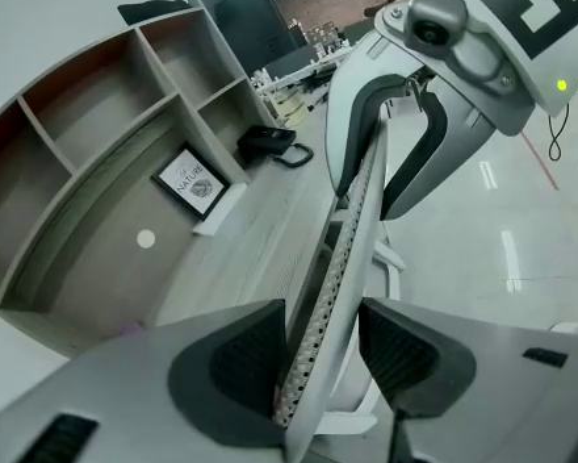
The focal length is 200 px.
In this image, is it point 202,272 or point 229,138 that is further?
point 229,138

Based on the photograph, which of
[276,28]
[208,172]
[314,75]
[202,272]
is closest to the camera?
[202,272]

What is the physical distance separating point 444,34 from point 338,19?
19.050 feet

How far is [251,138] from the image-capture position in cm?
67.8

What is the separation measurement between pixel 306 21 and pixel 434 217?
5.651 m

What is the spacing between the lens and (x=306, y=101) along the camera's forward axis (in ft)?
11.036

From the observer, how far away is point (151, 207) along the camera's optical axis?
0.520 meters

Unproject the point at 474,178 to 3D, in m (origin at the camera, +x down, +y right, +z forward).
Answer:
(-0.296, 1.128, 0.857)

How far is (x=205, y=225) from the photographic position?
605 millimetres

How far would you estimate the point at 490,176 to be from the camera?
79.2 cm

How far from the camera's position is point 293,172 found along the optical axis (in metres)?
0.538

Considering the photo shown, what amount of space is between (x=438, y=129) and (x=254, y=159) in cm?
72.0

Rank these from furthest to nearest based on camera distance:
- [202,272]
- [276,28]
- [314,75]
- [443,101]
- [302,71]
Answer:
[314,75] → [302,71] → [276,28] → [202,272] → [443,101]

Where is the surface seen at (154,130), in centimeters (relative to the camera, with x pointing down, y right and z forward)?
(-27.0, -39.9, 48.8)

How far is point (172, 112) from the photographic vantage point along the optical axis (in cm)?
48.4

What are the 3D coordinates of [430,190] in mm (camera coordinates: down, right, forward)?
(-24, 88, 103)

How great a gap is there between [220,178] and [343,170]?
61.0 cm

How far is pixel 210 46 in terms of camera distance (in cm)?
50.3

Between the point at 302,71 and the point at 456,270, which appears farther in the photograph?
the point at 302,71

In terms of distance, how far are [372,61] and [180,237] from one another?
0.644 m

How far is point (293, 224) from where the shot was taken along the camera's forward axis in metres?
0.413

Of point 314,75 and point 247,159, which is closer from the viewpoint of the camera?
point 247,159

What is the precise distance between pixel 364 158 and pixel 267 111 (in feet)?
2.273
